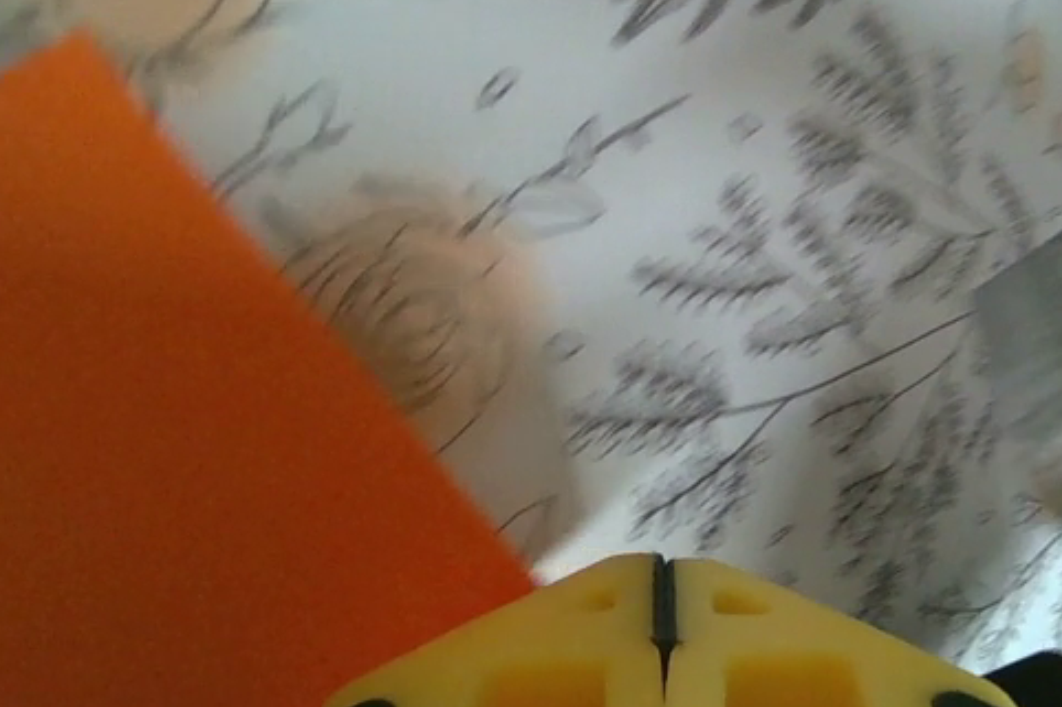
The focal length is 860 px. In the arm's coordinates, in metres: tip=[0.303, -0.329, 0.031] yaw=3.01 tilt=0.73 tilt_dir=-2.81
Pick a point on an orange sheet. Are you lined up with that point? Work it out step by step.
Orange sheet: pixel (194, 527)
Going straight down, the gripper lands at: (584, 552)
Gap right in the image ≈ -0.042 m
Gap up in the image ≈ 0.016 m
Image right, in the arm's axes = (cos(yaw), sin(yaw)) = (cos(3.01), sin(3.01)) = (-0.991, 0.131)
Image up, in the arm's axes = (-sin(yaw), cos(yaw)) = (-0.131, -0.991)
Move = gap right × image right + gap up × image up = -0.042 × (-0.991, 0.131) + 0.016 × (-0.131, -0.991) = (0.040, -0.021) m
Target = tip + move = (0.303, -0.329) + (0.040, -0.021) = (0.343, -0.350) m
Distance to move = √(0.040² + (-0.021)²) = 0.045 m
Lined up (within 0.02 m)? 0.045 ≥ 0.02, so no
